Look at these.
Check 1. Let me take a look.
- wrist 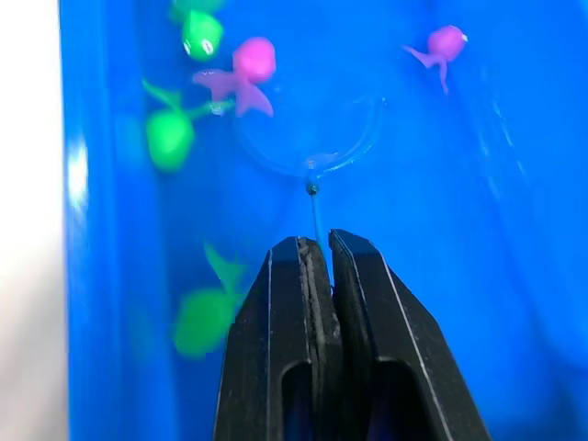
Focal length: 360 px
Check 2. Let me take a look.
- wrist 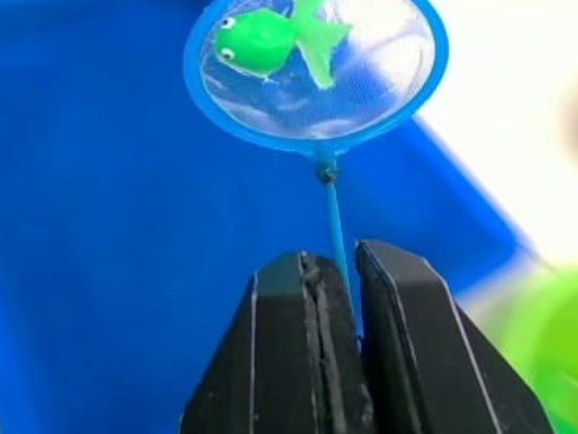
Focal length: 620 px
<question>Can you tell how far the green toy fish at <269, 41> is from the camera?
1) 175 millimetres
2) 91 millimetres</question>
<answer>1</answer>
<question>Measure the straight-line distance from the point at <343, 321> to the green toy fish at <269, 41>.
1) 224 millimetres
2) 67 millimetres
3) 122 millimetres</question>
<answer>3</answer>
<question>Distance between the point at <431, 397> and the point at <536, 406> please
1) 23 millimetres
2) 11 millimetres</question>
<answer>2</answer>
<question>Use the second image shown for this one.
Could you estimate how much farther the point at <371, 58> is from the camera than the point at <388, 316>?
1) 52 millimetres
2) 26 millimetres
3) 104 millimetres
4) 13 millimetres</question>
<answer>3</answer>
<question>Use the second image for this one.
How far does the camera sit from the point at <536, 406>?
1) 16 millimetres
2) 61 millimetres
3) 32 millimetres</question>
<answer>2</answer>
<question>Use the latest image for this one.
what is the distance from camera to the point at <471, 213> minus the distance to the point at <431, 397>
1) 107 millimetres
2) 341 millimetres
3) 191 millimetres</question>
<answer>3</answer>
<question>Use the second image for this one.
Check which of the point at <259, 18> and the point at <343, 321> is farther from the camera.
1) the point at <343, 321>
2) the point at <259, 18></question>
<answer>2</answer>
